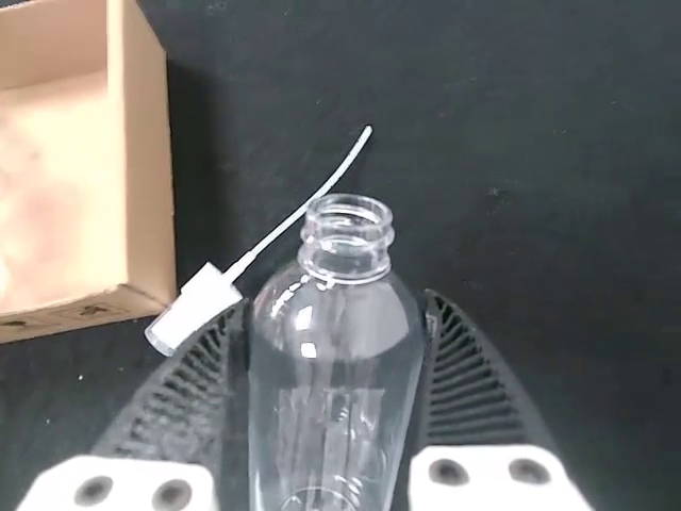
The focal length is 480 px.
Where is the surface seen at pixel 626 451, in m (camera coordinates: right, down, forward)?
(0.116, 0.081, 0.193)

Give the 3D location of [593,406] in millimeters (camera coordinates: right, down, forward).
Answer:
(106, 64, 199)

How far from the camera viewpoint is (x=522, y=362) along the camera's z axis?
0.21 m

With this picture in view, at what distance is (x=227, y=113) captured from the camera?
26.4 centimetres

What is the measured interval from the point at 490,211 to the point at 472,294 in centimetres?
4.2

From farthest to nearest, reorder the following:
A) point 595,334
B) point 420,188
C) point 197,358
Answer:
1. point 420,188
2. point 595,334
3. point 197,358

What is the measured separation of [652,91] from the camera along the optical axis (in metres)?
0.24

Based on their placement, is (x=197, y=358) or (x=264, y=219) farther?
(x=264, y=219)

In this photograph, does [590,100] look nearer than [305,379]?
No

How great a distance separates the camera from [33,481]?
21.6 centimetres

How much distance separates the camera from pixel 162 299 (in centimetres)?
21.5

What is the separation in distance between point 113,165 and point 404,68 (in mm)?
155

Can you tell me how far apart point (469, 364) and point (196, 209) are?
0.18m

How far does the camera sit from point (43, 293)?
24.1cm

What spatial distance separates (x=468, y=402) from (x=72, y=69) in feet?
0.93

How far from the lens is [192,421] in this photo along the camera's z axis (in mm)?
90

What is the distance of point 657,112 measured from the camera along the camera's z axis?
23.7 cm

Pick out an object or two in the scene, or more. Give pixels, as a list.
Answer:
- clear uncapped plastic bottle (330, 362)
